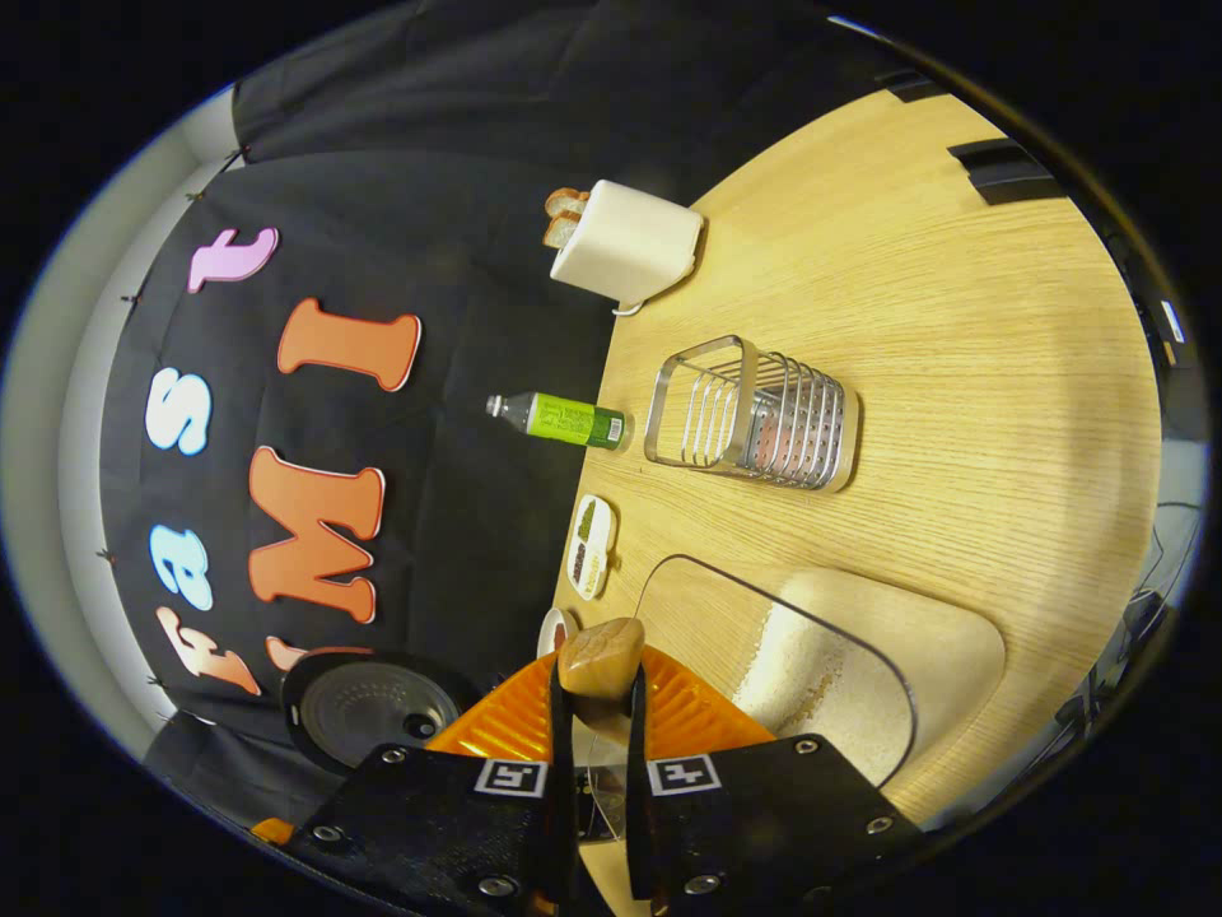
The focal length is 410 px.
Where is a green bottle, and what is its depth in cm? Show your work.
Location: (558, 418)
Endpoints: (486, 404), (624, 432)
Size in the image = sqrt((624 - 486)**2 + (432 - 404)**2) = 141 px
Actual size ~ 19.1 cm
Depth = focal length * actual size / size in the image = 410 * 19.1 / 141 = 55.5 cm
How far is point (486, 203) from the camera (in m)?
0.670
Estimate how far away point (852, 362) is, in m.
0.221
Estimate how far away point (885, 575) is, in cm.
17.5
